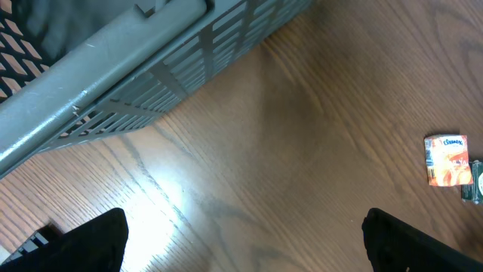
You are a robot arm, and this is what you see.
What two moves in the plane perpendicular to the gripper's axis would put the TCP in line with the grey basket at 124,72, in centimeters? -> 5.5 centimeters left / 4.9 centimeters up
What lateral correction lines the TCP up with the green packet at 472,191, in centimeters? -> 34.9 centimeters right
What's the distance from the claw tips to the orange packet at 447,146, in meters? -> approximately 0.397 meters
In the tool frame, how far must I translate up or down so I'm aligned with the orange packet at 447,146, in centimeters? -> 9.7 centimeters down
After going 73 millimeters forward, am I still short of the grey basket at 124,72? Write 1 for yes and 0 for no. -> 0
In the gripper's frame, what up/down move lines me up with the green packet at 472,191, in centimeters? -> 16.6 centimeters down
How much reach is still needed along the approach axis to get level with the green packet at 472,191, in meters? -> approximately 0.226 meters
